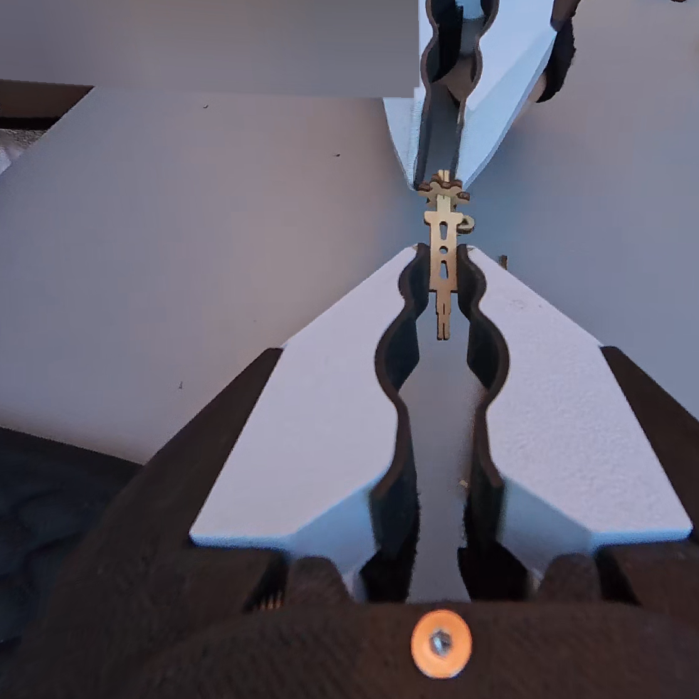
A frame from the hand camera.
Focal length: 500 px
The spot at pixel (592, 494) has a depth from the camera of 6.6 centimeters.
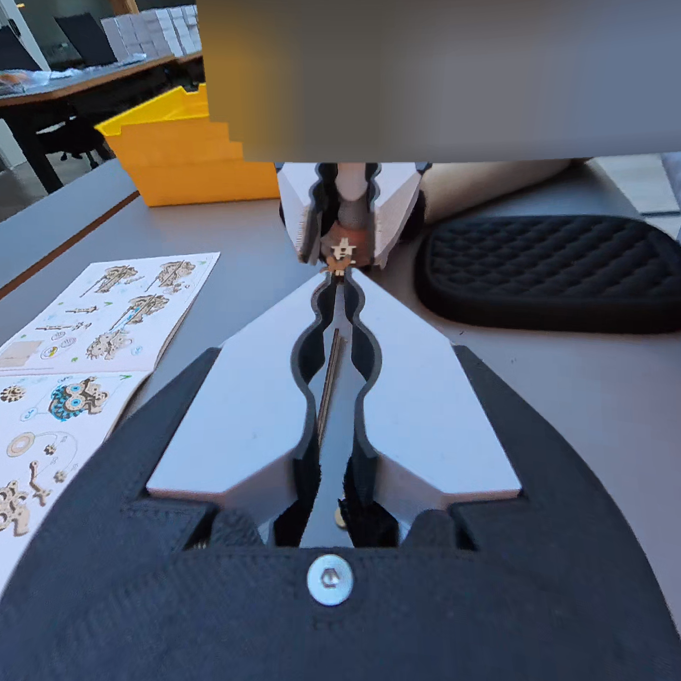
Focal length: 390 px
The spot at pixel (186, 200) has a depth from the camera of 47.9 centimeters.
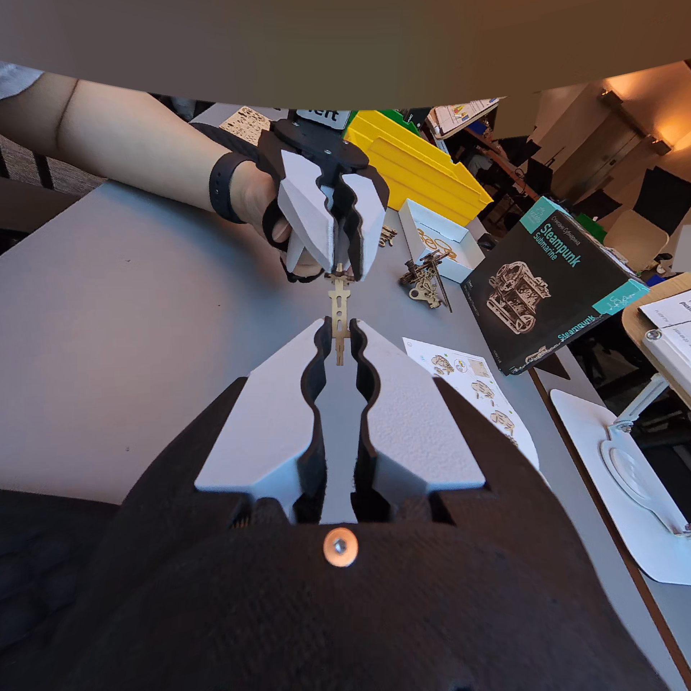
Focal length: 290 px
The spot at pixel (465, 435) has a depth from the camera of 7.5 centimeters.
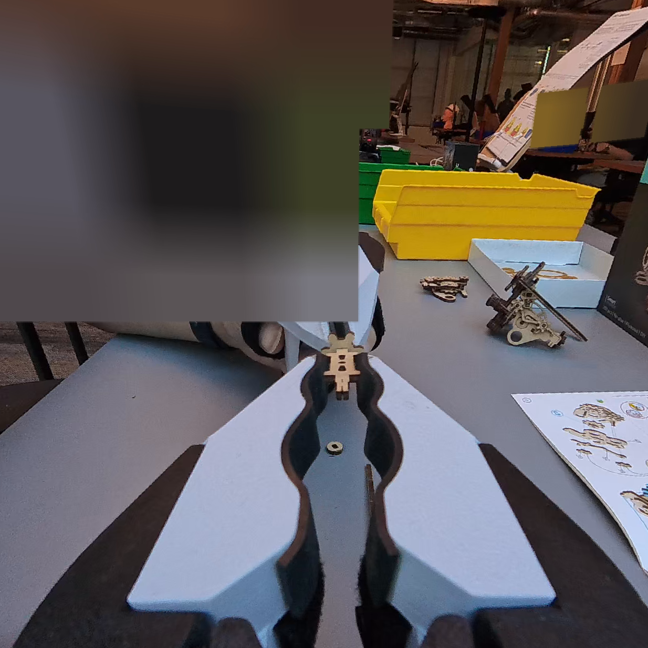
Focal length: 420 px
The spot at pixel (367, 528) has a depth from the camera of 19.9 centimeters.
